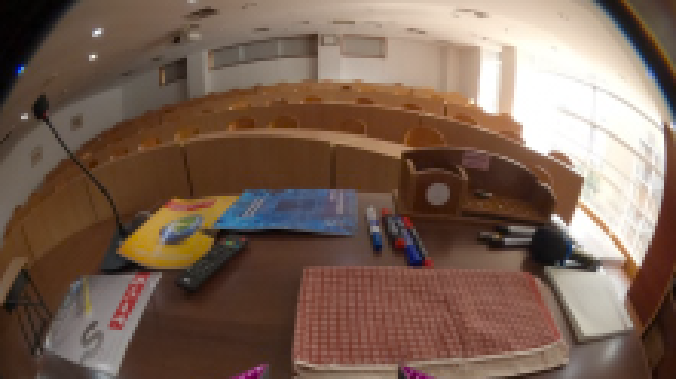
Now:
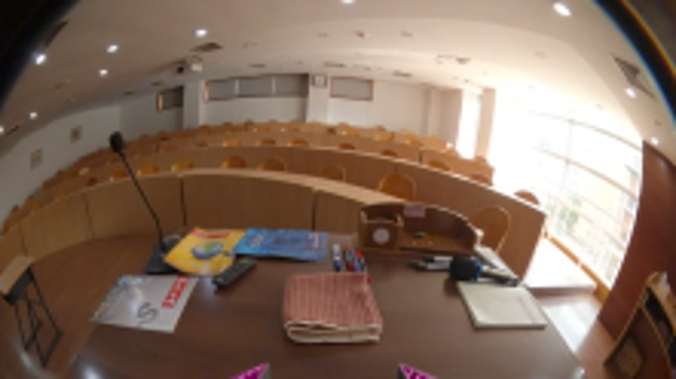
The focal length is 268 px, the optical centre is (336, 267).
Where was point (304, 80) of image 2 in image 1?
[312, 41]
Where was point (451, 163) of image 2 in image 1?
[477, 118]
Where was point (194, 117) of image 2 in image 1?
[199, 87]
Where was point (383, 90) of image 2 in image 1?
[398, 47]
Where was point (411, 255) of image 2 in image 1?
[475, 223]
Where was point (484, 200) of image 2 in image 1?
[520, 158]
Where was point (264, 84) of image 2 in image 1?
[270, 47]
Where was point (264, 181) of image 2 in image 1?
[274, 139]
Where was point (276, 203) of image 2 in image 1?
[289, 162]
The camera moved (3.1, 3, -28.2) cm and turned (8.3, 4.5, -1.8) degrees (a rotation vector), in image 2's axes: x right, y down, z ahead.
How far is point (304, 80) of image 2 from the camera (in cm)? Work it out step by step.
Match in image 1: (312, 41)
Lens distortion: too large to triangulate
Depth ≈ 596.9 cm
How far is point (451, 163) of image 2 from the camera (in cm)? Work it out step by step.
Match in image 1: (477, 118)
Lens distortion: too large to triangulate
Depth ≈ 358.1 cm
